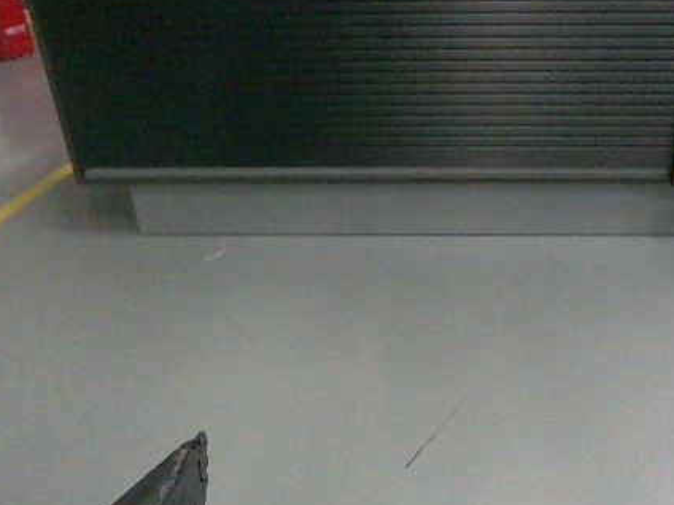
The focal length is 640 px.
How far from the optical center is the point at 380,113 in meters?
1.394

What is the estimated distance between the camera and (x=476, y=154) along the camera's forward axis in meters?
1.400

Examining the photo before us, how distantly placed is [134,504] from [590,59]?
137.6 cm

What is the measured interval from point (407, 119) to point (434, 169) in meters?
0.124

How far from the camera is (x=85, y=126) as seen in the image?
4.917 feet

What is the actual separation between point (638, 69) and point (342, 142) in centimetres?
62.9

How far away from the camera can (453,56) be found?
1.318 m

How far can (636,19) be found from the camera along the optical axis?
1.234 meters

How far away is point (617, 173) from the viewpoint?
1.365m

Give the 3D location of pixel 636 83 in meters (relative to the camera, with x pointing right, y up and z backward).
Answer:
(0.612, 0.347, -1.281)

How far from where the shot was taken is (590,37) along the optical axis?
1.262 meters

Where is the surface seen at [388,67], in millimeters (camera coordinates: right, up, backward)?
(110, 379, -1348)

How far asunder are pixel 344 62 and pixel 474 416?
0.775 m

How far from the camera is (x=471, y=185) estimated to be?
59.42 inches

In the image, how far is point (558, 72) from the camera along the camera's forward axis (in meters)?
1.296

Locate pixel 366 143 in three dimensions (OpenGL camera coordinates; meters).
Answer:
(0.068, 0.237, -1.428)

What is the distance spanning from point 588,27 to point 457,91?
0.929 ft

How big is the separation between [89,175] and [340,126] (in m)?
0.588
